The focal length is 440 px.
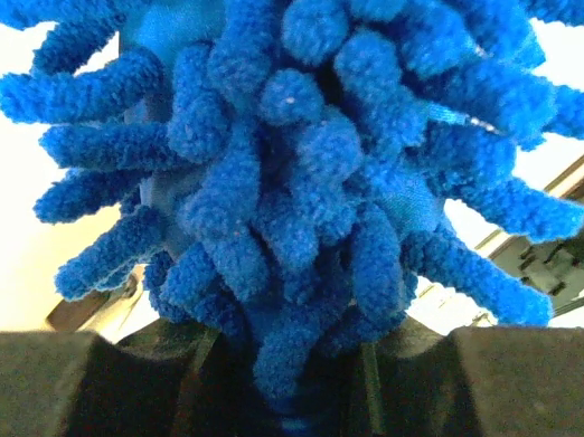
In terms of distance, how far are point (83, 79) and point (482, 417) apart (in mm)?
65

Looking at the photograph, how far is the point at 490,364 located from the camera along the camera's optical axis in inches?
1.27

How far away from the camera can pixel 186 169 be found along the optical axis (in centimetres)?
7.5

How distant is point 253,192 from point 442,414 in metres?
0.038

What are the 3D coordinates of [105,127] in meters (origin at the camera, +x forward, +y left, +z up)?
(0.069, 0.029, 0.014)

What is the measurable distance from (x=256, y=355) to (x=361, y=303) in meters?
0.025

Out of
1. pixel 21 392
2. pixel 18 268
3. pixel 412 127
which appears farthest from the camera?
pixel 18 268

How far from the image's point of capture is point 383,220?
7.2 cm

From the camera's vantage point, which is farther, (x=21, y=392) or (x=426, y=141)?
(x=426, y=141)

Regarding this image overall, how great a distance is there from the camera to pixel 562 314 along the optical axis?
0.374 meters

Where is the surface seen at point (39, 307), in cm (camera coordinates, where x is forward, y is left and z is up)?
(41.2, 23.6, -8.4)

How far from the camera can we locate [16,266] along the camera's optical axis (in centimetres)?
41.5

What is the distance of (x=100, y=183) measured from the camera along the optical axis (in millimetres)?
76

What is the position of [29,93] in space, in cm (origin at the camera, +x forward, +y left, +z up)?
(6.0, 3.6, 1.7)

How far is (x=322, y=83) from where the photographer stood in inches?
2.46

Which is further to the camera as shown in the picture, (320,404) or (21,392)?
(320,404)

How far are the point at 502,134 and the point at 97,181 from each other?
6.5 centimetres

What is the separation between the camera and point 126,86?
6.7 cm

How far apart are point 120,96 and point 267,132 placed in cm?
2.3

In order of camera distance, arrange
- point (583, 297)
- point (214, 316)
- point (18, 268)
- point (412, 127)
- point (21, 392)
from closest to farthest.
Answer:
1. point (21, 392)
2. point (412, 127)
3. point (214, 316)
4. point (583, 297)
5. point (18, 268)

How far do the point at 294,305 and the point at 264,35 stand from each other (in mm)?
43

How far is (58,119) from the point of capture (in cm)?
6.3

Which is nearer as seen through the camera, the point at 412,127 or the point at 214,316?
the point at 412,127
